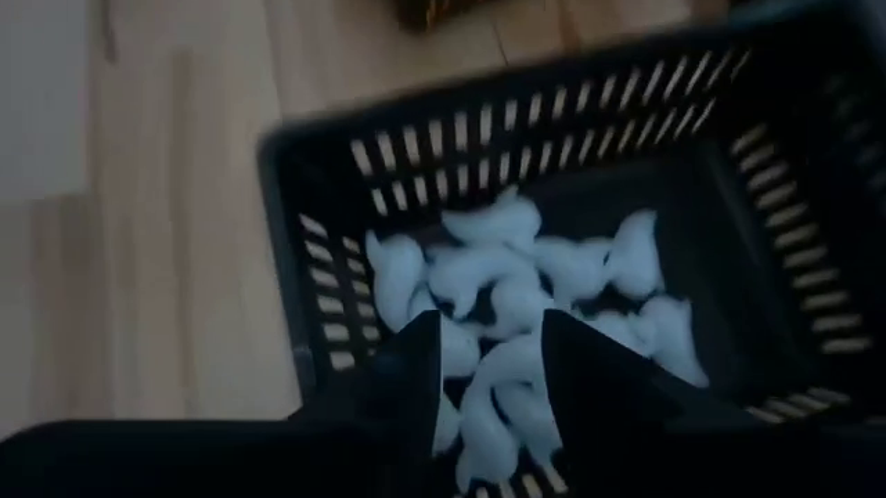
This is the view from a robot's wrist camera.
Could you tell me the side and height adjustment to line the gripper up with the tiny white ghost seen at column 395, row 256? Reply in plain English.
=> To point right at the tiny white ghost seen at column 395, row 256, I need to shift 0.027 metres left and 0.007 metres up.
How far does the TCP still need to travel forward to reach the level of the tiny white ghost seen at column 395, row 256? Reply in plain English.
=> The forward distance from the fingertips along the gripper's pointing direction to the tiny white ghost seen at column 395, row 256 is 0.029 metres.
